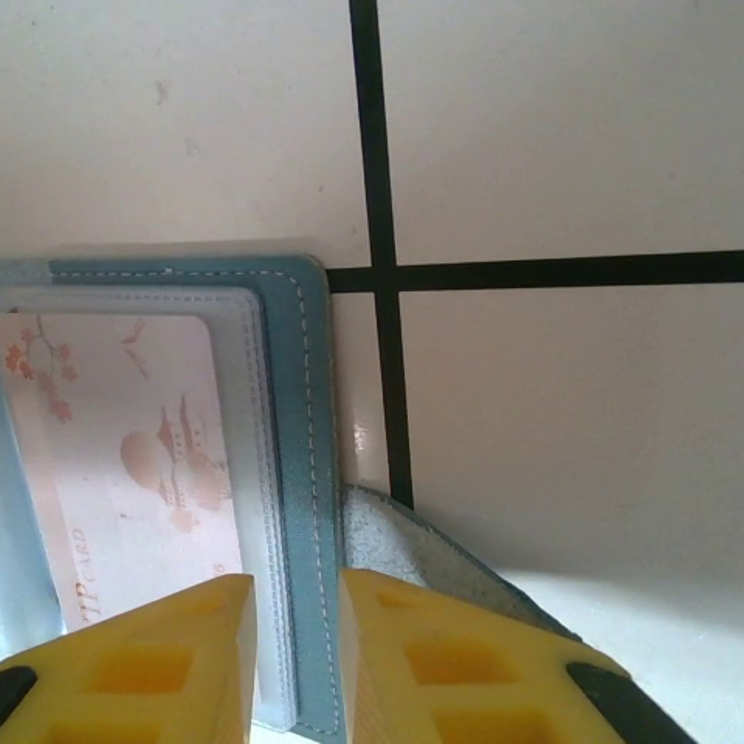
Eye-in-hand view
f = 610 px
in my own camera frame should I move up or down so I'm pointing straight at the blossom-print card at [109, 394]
Up
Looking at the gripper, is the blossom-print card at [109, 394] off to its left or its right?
Left
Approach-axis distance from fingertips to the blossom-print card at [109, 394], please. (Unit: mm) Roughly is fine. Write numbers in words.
Thirty-seven millimetres
